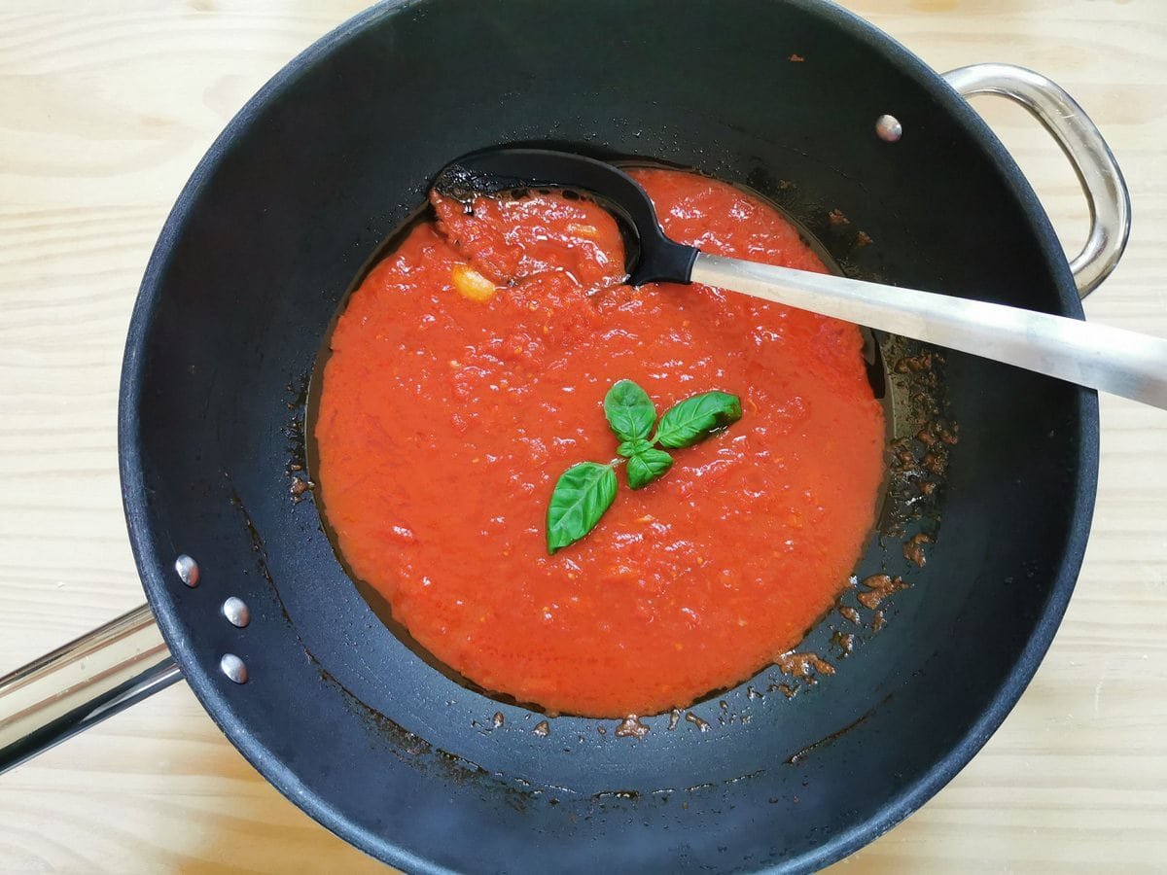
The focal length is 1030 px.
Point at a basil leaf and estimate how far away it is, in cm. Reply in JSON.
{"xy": [579, 503], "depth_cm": 34.1}
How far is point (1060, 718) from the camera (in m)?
0.361
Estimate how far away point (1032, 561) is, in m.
0.335
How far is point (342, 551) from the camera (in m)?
0.371
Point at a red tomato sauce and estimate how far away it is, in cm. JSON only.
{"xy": [530, 407], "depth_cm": 36.0}
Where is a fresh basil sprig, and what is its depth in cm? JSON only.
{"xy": [636, 448], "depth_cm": 34.4}
